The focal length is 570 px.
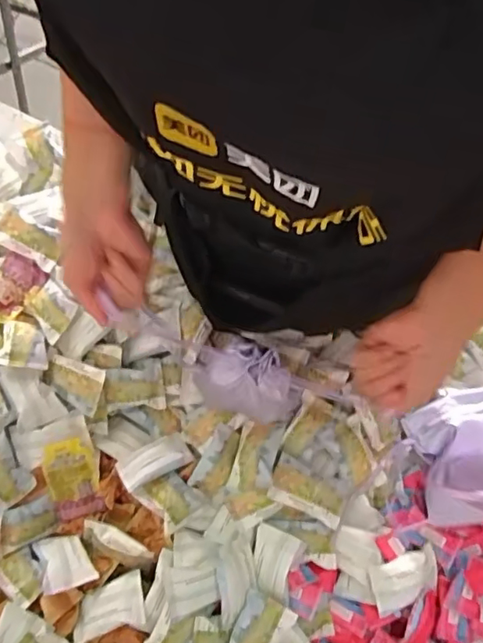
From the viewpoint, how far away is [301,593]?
21.14 inches

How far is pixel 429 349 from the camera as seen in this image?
1.480 ft

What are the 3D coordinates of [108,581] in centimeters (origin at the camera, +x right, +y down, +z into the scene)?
(-12.9, 25.3, 53.1)

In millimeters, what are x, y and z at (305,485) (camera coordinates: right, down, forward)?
(64, 164, 551)

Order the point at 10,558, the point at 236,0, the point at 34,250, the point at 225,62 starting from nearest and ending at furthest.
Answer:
the point at 236,0, the point at 225,62, the point at 10,558, the point at 34,250

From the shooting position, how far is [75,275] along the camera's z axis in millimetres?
483

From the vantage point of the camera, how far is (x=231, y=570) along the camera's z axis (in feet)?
1.662

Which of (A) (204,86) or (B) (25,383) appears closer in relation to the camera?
(A) (204,86)

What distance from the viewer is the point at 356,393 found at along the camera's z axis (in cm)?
59.9

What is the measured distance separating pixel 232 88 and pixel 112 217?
241mm

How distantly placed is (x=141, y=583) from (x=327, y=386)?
27.4cm

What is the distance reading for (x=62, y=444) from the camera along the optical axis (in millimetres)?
577

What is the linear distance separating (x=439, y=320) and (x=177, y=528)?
1.051 ft

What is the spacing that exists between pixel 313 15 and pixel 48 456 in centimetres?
49.3

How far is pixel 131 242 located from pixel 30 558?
1.099 ft

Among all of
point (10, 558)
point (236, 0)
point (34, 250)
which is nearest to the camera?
point (236, 0)

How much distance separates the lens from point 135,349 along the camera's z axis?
2.049 feet

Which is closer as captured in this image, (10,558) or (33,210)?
(10,558)

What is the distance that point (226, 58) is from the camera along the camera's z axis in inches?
9.61

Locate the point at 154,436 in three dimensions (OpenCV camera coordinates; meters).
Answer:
(-0.095, 0.127, 0.614)

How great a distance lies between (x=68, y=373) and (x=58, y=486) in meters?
0.118

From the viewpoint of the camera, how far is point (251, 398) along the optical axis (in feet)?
1.767

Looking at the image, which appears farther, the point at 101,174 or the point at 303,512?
the point at 303,512
